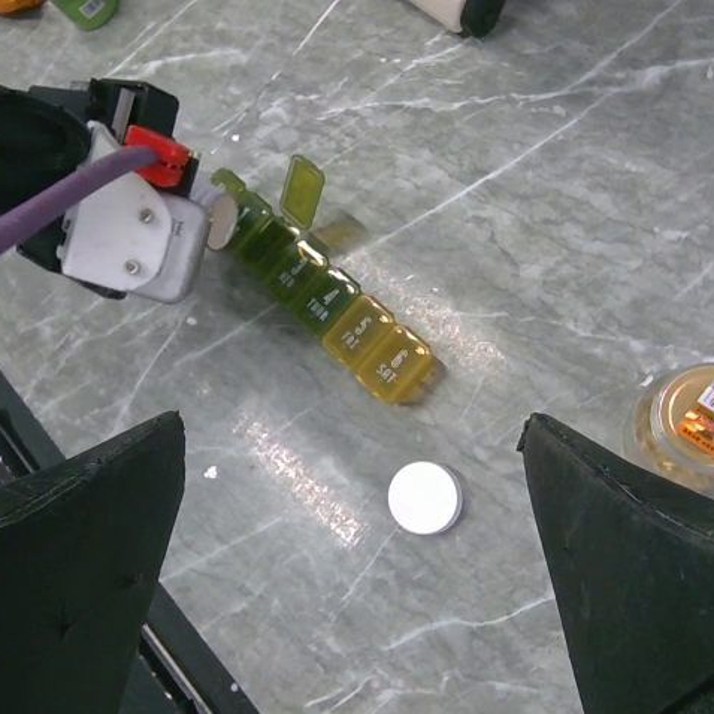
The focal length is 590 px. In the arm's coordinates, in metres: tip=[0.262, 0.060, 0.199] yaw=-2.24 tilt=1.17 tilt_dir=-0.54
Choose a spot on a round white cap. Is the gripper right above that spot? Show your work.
Round white cap: pixel (424, 498)
Spot straight below the gripper: (475, 478)
Offset right in the image ≈ -0.026 m
Offset up in the image ≈ -0.010 m
Image right, in the arm's axes = (cos(yaw), sin(yaw)) = (cos(-2.24), sin(-2.24)) = (-0.620, -0.784)
Image up, in the arm's axes = (-sin(yaw), cos(yaw)) = (0.784, -0.620)
Move = offset right × image right + offset up × image up = -0.026 × (-0.620, -0.784) + (-0.010) × (0.784, -0.620) = (0.008, 0.027) m
Target = tip + move = (0.262, 0.060) + (0.008, 0.027) = (0.270, 0.087) m
Distance to move = √(0.008² + 0.027²) = 0.028 m
Lined up (within 0.02 m)? 0.028 ≥ 0.02, so no
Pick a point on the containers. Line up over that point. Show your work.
Containers: pixel (323, 292)
Spot straight below the gripper: (475, 478)
Offset right in the image ≈ -0.081 m
Offset up in the image ≈ 0.109 m
Image right, in the arm's axes = (cos(yaw), sin(yaw)) = (cos(-2.24), sin(-2.24)) = (-0.620, -0.784)
Image up, in the arm's axes = (-sin(yaw), cos(yaw)) = (0.784, -0.620)
Move = offset right × image right + offset up × image up = -0.081 × (-0.620, -0.784) + 0.109 × (0.784, -0.620) = (0.136, -0.004) m
Target = tip + move = (0.262, 0.060) + (0.136, -0.004) = (0.398, 0.056) m
Distance to move = √(0.136² + (-0.004)²) = 0.136 m
Already lined up (within 0.02 m)? 0.136 ≥ 0.02, so no
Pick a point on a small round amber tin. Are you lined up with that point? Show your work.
Small round amber tin: pixel (705, 418)
Spot straight below the gripper: (475, 478)
Offset right in the image ≈ 0.100 m
Offset up in the image ≈ 0.013 m
Image right, in the arm's axes = (cos(yaw), sin(yaw)) = (cos(-2.24), sin(-2.24)) = (-0.620, -0.784)
Image up, in the arm's axes = (-sin(yaw), cos(yaw)) = (0.784, -0.620)
Move = offset right × image right + offset up × image up = 0.100 × (-0.620, -0.784) + 0.013 × (0.784, -0.620) = (-0.052, -0.086) m
Target = tip + move = (0.262, 0.060) + (-0.052, -0.086) = (0.210, -0.026) m
Distance to move = √((-0.052)² + (-0.086)²) = 0.100 m
Lined up (within 0.02 m)? 0.100 ≥ 0.02, so no
